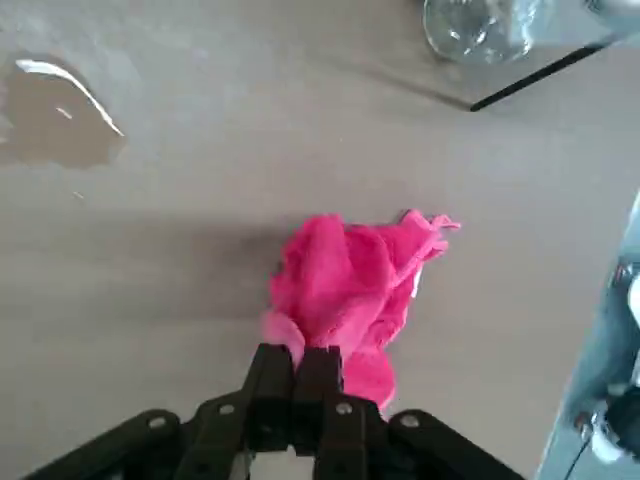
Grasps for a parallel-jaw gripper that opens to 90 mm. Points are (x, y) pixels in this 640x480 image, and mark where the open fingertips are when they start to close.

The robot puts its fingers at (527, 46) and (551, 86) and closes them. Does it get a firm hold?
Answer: Yes

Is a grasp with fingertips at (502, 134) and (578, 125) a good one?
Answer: No

